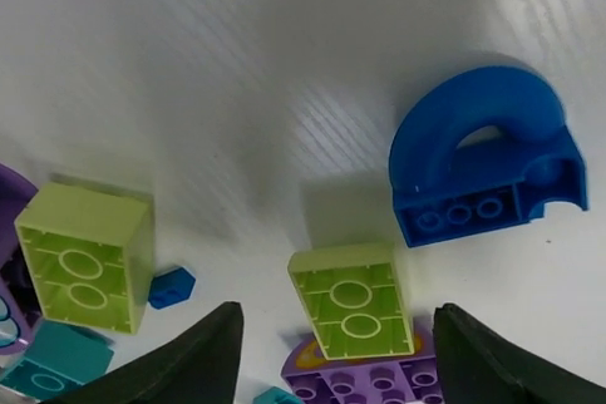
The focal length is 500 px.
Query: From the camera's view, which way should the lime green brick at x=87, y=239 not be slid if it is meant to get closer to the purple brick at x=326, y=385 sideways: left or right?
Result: left
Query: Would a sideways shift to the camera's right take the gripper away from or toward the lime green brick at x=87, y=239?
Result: away from
